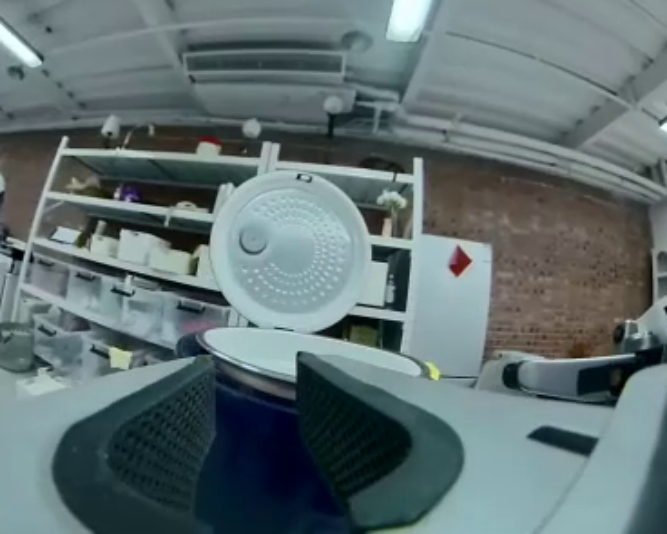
(1) What is the distance between the surface at x=321, y=15 and the surface at x=200, y=234, measured point to point (cm)? Reply in plain English.
Solution: About 194 cm.
(2) What is the distance between the surface at x=492, y=181 and the surface at x=218, y=446, measured point to point (cm)? Reply in plain English.
Solution: About 296 cm.
(3) What is the distance between the surface at x=301, y=169 and the surface at x=479, y=248, measured point to point (cm)? Reply in plain English.
Solution: About 124 cm.
(4) What's the camera's distance to the surface at x=479, y=248 (cm)? Reply in plain English.
Solution: It's roughly 175 cm from the lens.
(5) closer to camera: the surface at x=218, y=446 or the surface at x=492, y=181? Reply in plain English.
Solution: The closer one is the surface at x=218, y=446.
(6) What distance is the surface at x=272, y=469 from the camera at (cm)? Reply in plain English.
Solution: The camera is 16 cm from the surface at x=272, y=469.
(7) how much behind the surface at x=321, y=15 is the surface at x=200, y=234
Give it in cm. Reply in plain English.
Solution: The surface at x=200, y=234 sits 69 cm further back.
